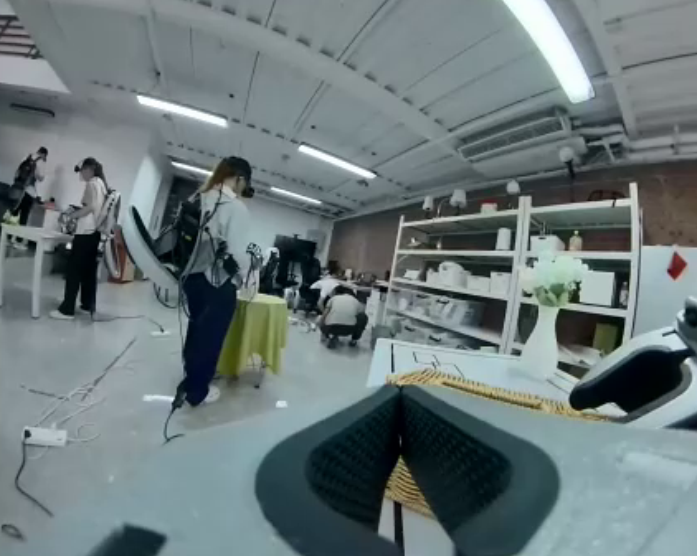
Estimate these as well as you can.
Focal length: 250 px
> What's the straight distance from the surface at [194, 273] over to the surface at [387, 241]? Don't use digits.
four hundred eighteen centimetres
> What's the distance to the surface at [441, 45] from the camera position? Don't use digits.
one hundred forty-seven centimetres
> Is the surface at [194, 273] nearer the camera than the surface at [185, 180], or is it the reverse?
the surface at [194, 273]
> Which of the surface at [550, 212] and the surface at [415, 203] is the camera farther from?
the surface at [415, 203]
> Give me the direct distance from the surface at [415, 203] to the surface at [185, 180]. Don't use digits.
five hundred twenty-five centimetres
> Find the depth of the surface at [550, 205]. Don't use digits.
two hundred twenty-six centimetres
